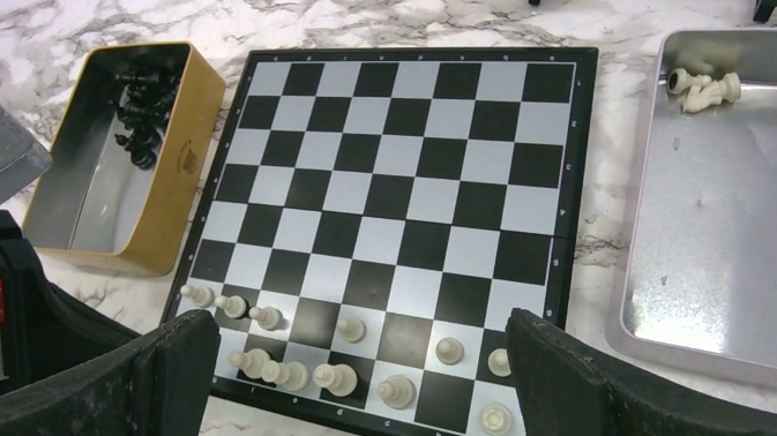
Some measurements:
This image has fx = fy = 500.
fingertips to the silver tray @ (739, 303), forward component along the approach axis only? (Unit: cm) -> 8.0 cm
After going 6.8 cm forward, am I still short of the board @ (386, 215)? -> yes
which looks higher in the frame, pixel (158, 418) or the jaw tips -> the jaw tips
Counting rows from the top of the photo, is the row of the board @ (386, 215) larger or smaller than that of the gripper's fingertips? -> smaller
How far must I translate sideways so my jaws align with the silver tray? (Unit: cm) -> 21.2 cm to the right
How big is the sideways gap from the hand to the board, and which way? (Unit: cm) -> 1.2 cm to the right
